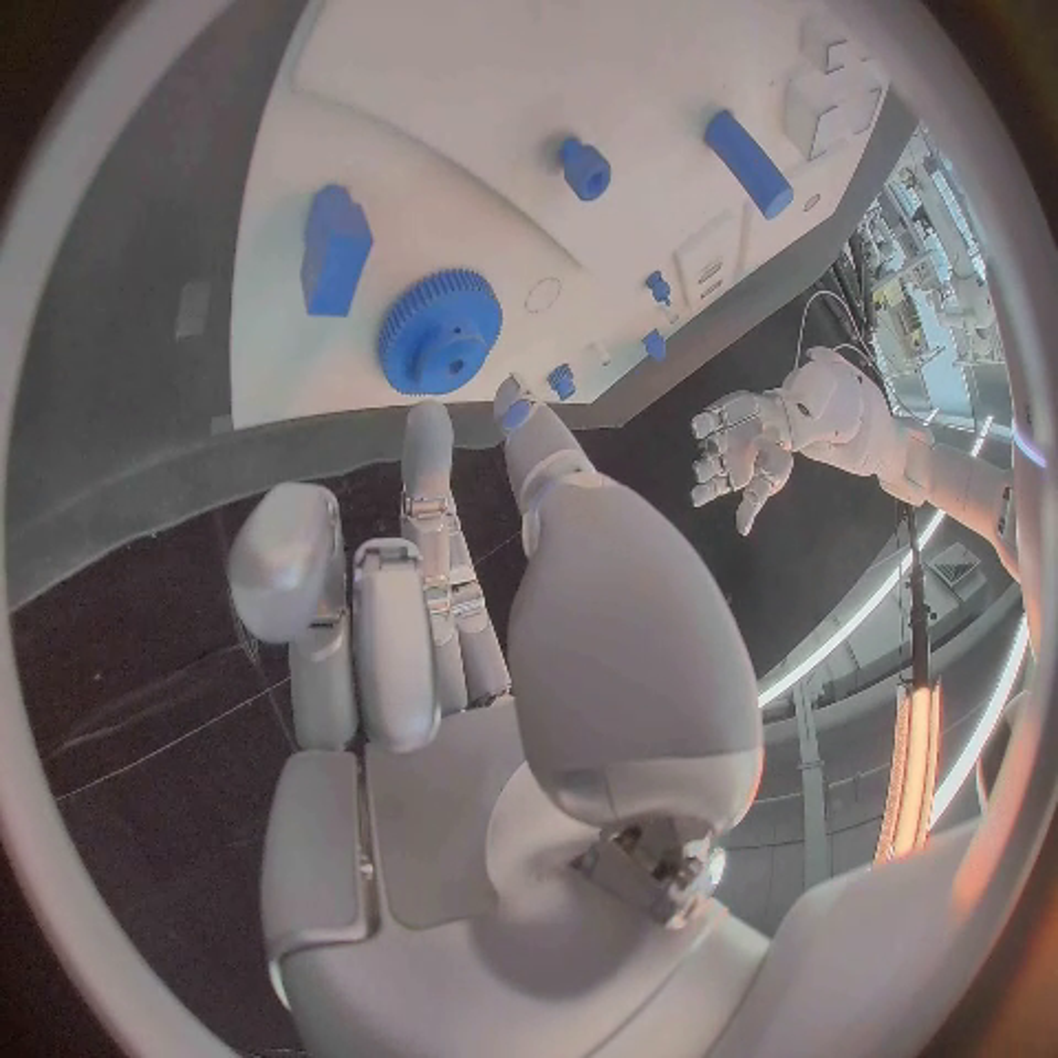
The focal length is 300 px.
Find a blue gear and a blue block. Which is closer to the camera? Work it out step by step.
Blue gear: pixel (439, 331), depth ≈ 10.8 cm
Blue block: pixel (340, 241), depth ≈ 4.8 cm
Comparison: 4.8 < 10.8
Closer: blue block
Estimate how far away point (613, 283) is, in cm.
16.6
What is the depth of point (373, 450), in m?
0.20
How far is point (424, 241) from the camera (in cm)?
8.5
